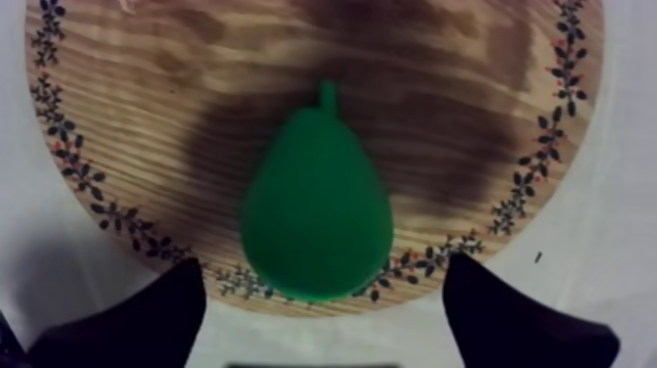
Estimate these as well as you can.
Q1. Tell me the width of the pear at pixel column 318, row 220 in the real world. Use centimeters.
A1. 5.9 cm

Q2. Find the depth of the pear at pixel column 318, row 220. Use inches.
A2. 5.4 in

